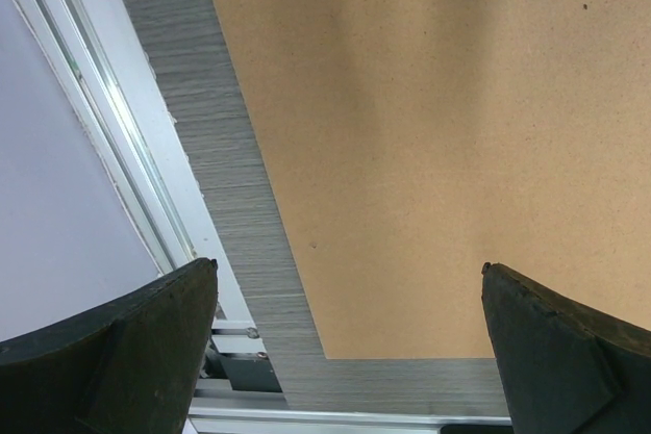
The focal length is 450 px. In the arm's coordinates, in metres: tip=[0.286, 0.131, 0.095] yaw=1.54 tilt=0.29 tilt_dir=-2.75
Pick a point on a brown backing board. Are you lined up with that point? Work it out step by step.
Brown backing board: pixel (523, 113)
Spot straight below the gripper: (370, 158)
Offset right in the picture ≈ 0.064 m
Offset up in the picture ≈ 0.026 m
Picture right, in the arm's axes = (cos(yaw), sin(yaw)) = (cos(1.54), sin(1.54)) = (0.031, 1.000)
Picture up, in the arm's axes = (-sin(yaw), cos(yaw)) = (-1.000, 0.031)
Move = offset right * picture right + offset up * picture up = 0.064 * (0.031, 1.000) + 0.026 * (-1.000, 0.031) = (-0.024, 0.065) m
Goal = tip + move = (0.286, 0.131) + (-0.024, 0.065) = (0.262, 0.196) m
Length of the move = sqrt((-0.024)^2 + 0.065^2) = 0.069 m
Lined up (within 0.02 m)? 0.069 >= 0.02, so no
